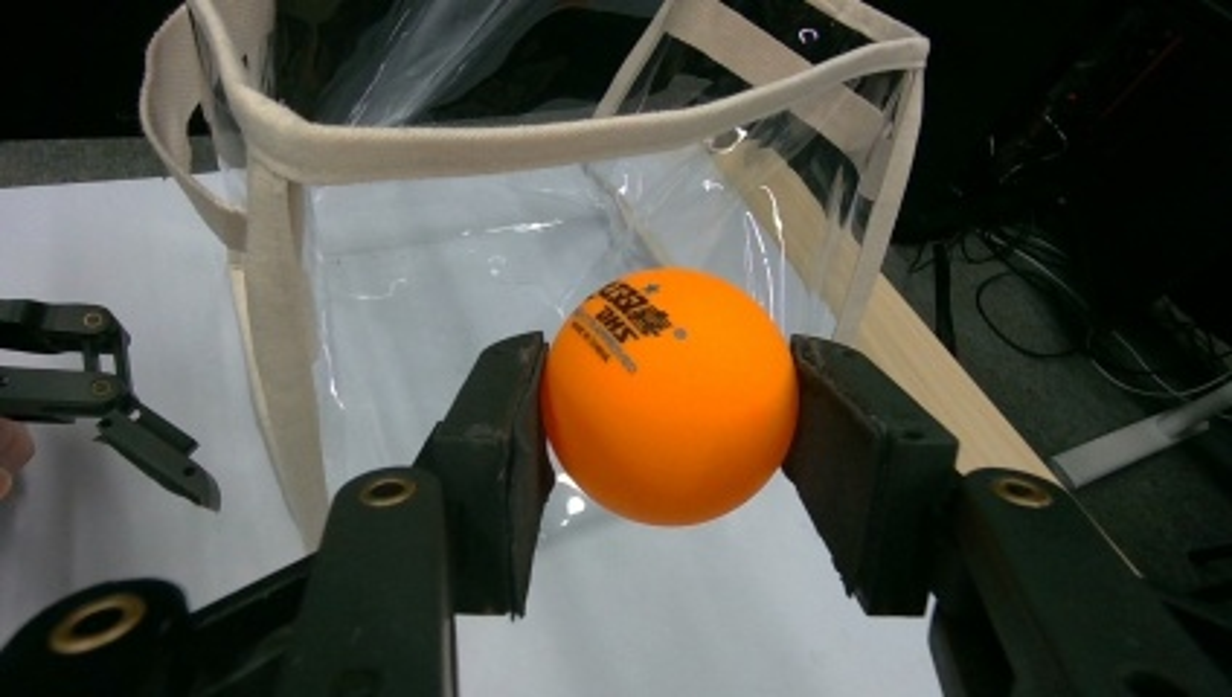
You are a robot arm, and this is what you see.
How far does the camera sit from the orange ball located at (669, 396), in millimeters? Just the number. 69
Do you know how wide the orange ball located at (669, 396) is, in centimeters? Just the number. 3.2
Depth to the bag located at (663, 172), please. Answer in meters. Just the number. 0.468
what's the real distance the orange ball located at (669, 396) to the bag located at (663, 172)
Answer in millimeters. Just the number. 423
